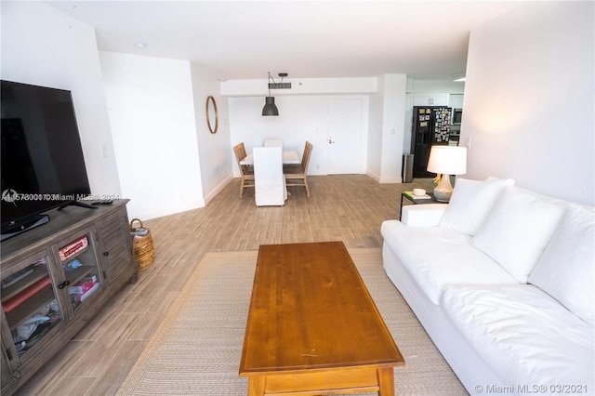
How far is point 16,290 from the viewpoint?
1.50 meters

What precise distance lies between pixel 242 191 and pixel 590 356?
15.6 feet

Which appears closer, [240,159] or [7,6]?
[7,6]

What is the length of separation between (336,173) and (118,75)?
5.10 meters

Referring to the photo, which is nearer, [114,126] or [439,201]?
[439,201]

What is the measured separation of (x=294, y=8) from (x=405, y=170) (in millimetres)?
4754

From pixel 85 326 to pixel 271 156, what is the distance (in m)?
3.24

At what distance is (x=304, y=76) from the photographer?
603 cm

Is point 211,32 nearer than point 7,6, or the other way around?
point 7,6

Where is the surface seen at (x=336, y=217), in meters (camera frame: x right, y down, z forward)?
(0.57, 0.28, 4.26)

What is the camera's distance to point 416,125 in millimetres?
6777

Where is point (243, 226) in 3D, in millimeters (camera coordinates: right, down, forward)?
(-758, 395, 3994)

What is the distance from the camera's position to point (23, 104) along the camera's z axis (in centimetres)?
173

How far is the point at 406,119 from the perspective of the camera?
277 inches

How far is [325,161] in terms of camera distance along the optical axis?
24.2 ft

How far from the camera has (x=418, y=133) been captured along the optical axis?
6.79m

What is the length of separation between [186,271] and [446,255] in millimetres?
2284

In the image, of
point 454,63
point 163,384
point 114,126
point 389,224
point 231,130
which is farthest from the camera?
point 231,130

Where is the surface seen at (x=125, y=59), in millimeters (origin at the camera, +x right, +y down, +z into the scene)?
(-2295, -1860, 3834)

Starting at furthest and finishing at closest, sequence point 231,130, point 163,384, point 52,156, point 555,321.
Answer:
point 231,130, point 52,156, point 163,384, point 555,321

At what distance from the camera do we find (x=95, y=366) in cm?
171

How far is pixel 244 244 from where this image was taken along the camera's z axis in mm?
3412

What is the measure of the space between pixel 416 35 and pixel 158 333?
150 inches
